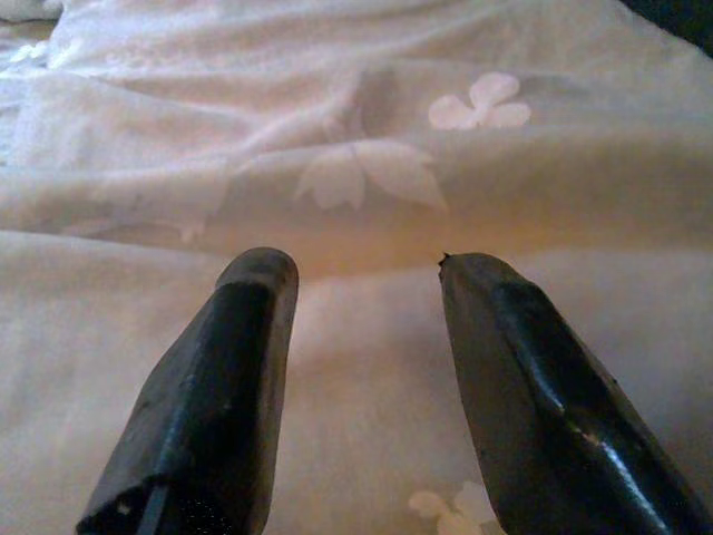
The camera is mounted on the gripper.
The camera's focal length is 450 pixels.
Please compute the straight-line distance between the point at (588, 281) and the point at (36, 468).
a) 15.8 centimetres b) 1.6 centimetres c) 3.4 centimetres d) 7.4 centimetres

a)

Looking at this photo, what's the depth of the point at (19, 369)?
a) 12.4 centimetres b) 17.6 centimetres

a)

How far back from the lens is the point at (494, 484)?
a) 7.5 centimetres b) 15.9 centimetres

a)

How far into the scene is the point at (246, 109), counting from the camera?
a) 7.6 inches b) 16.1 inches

a)

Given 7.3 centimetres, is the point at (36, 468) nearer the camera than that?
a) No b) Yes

a)

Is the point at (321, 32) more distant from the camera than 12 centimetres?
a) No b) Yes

b)

